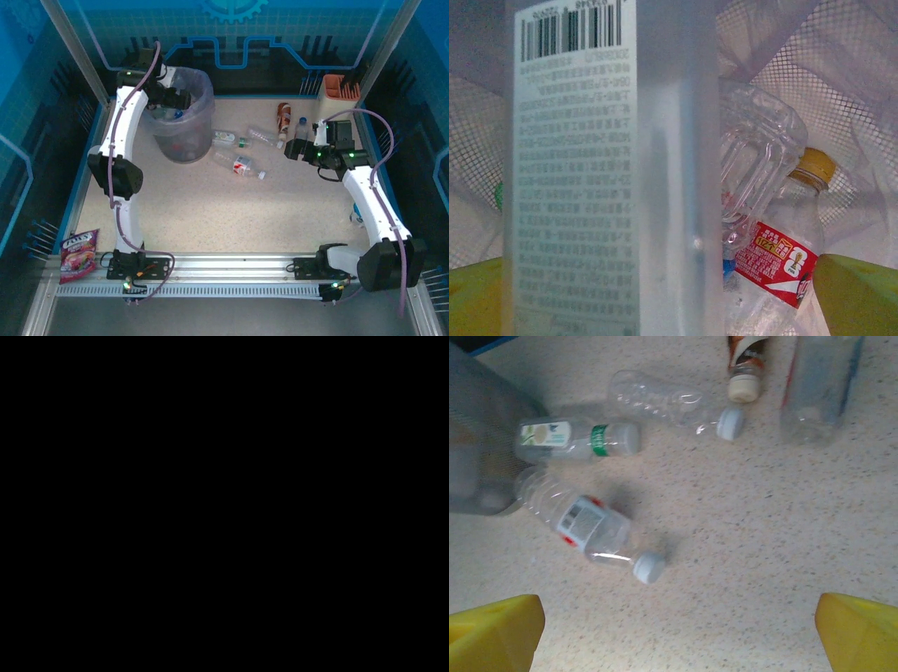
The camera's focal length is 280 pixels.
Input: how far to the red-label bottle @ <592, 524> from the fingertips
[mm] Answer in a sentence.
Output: The red-label bottle @ <592, 524> is located 213 millimeters from the end effector's fingertips.
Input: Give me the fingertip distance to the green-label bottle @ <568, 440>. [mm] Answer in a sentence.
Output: The gap between the jaw tips and the green-label bottle @ <568, 440> is about 296 millimeters.
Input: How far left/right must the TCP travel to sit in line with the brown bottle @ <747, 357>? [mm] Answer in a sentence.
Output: Centering the tool tip on the brown bottle @ <747, 357> calls for a sideways translation of 70 millimeters right.
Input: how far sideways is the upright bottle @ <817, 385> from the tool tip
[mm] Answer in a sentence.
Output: Relative to the jaws, the side-to-side position of the upright bottle @ <817, 385> is 120 millimeters right.
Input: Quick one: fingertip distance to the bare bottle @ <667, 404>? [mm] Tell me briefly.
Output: Distance from the fingertips to the bare bottle @ <667, 404>: 247 millimeters.
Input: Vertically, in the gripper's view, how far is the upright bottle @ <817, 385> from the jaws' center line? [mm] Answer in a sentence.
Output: In the gripper's frame, the upright bottle @ <817, 385> sits relative to its pointing line, up or down, at 63 millimeters up.
